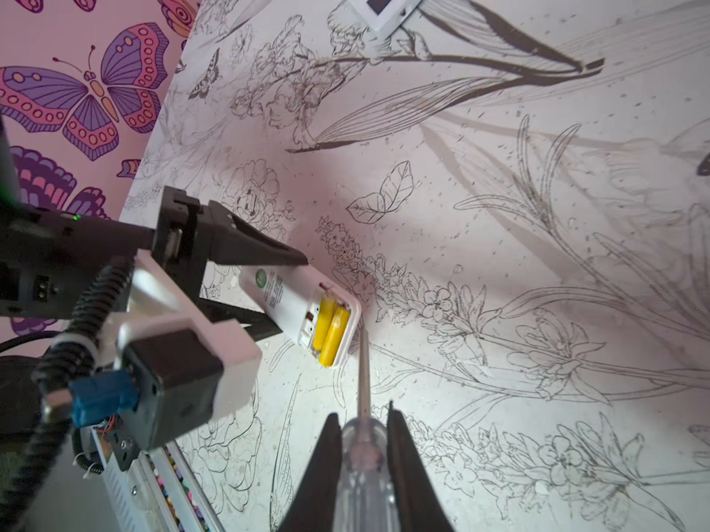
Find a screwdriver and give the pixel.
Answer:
[364,404]

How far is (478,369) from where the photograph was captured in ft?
0.606

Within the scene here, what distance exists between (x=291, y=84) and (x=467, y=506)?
0.397 m

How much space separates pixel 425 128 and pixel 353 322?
15.3 centimetres

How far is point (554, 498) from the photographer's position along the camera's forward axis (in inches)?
6.12

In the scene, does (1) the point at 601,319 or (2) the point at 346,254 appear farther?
(2) the point at 346,254

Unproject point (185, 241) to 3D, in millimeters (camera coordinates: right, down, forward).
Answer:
(-97, -13, 175)

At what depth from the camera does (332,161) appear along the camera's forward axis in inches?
11.34

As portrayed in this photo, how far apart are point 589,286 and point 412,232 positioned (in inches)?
4.43

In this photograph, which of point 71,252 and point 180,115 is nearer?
point 71,252

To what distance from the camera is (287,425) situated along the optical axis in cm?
26.2

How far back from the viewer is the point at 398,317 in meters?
0.222

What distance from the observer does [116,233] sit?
17.3 centimetres

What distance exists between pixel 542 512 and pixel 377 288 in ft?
0.505

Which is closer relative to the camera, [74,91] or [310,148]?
[310,148]

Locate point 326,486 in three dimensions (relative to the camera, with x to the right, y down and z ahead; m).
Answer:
(-0.006, 0.042, 0.062)

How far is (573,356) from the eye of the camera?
0.160m

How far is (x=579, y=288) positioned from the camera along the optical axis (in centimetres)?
16.3
